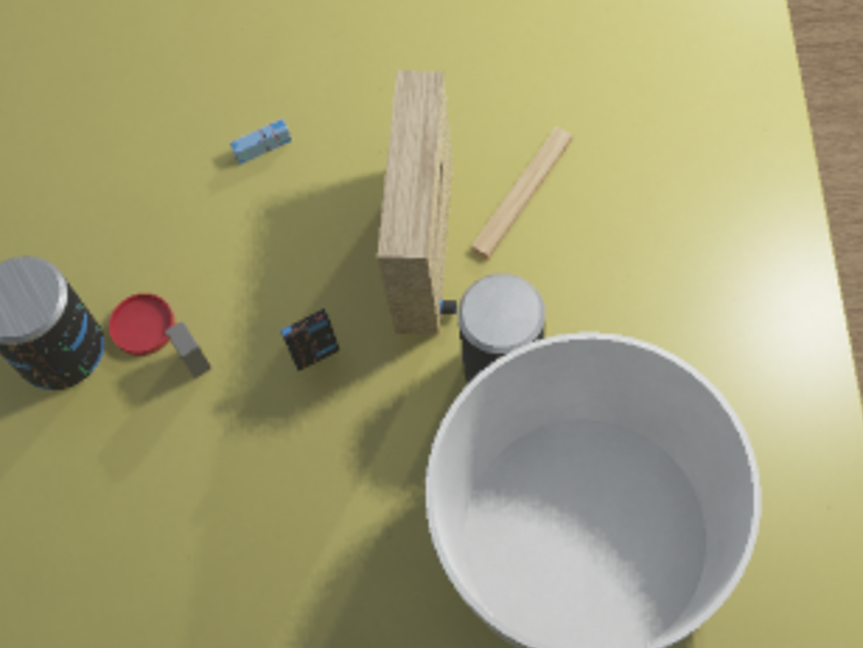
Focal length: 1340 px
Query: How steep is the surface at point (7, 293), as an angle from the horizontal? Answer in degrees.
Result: 0
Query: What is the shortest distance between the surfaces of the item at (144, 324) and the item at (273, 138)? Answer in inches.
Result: 6
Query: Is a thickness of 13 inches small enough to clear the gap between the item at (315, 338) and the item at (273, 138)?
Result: No
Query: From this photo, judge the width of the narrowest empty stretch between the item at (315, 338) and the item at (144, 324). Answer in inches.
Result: 4
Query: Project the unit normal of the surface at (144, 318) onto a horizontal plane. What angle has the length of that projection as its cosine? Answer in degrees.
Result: 90
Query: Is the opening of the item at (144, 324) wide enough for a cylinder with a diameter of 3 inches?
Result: No
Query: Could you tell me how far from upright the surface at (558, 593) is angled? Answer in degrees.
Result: 90
